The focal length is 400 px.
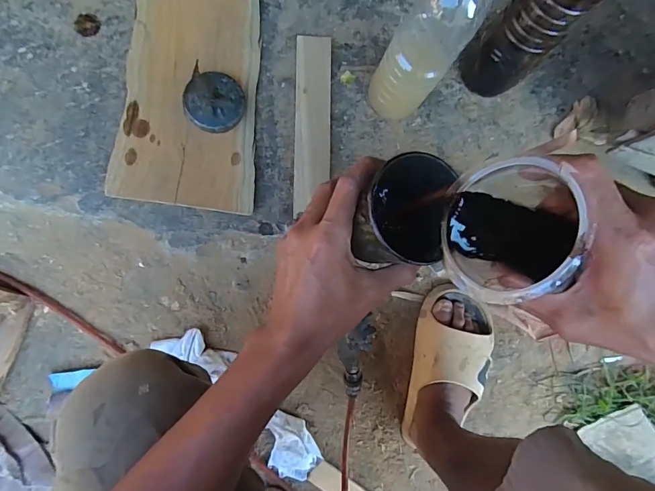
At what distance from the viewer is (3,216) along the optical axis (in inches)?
21.73

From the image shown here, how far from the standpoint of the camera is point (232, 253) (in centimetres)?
57.5

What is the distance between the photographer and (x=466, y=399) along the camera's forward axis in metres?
0.600

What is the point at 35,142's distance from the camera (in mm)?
526

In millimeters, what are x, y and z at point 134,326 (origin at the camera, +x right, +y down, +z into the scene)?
(-289, 121, 601)

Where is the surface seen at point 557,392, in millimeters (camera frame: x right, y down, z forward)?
(374, 239, 651)

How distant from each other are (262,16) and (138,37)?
17.3 centimetres

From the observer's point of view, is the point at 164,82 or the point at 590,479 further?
the point at 164,82

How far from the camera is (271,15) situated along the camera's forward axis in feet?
1.897

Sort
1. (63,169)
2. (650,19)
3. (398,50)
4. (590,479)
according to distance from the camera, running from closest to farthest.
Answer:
(590,479) < (398,50) < (63,169) < (650,19)

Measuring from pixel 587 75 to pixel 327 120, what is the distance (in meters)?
0.439

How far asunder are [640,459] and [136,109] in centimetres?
95.7

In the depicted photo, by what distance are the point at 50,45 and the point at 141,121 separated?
0.514ft

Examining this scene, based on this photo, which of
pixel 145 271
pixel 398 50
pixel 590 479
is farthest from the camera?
pixel 145 271

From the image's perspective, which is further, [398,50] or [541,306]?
[398,50]

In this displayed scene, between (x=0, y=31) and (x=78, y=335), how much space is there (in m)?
0.422

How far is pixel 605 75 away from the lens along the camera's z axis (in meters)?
0.652

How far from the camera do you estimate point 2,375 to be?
22.32 inches

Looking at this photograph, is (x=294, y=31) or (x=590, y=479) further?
(x=294, y=31)

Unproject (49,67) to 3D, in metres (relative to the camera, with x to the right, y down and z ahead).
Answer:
(-0.367, -0.236, 0.529)

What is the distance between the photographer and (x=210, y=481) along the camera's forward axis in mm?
276

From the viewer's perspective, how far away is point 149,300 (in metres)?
0.596

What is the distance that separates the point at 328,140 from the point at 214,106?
0.158 metres
